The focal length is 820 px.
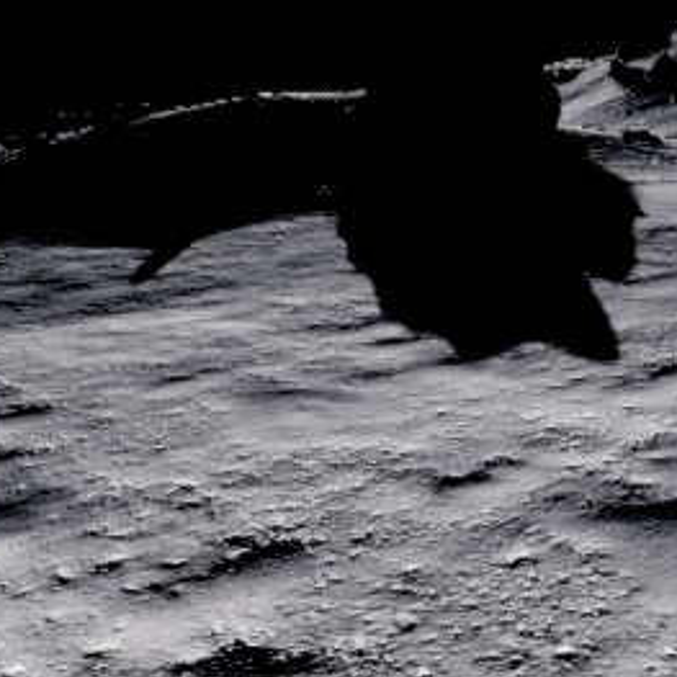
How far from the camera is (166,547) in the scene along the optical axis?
502 centimetres

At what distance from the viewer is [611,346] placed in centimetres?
786

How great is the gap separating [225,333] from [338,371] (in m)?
2.67

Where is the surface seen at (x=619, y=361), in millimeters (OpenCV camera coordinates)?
(2613, 210, 7358)

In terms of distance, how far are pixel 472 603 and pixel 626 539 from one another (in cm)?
98

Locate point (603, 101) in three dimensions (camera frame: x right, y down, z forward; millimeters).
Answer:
(25290, -22104, 77966)

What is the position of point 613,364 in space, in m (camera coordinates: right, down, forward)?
(2.55, 0.23, 7.31)

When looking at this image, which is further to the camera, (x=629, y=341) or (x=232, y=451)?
(x=629, y=341)

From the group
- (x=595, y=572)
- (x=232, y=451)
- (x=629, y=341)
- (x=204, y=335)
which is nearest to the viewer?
(x=595, y=572)

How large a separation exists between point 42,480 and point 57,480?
138mm

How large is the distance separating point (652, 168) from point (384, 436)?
17.5m

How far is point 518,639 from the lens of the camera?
3510mm

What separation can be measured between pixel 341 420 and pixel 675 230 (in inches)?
331

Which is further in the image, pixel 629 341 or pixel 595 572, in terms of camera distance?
pixel 629 341

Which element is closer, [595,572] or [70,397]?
[595,572]

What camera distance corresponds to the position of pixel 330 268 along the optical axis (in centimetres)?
1367

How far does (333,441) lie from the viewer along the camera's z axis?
640cm

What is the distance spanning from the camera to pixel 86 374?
9.15m

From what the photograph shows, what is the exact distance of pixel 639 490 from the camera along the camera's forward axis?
467cm

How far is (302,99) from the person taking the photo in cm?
2835

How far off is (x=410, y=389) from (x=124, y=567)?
10.8ft

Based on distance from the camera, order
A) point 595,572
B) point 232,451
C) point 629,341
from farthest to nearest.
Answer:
point 629,341 > point 232,451 > point 595,572

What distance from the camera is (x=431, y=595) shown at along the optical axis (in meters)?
3.99
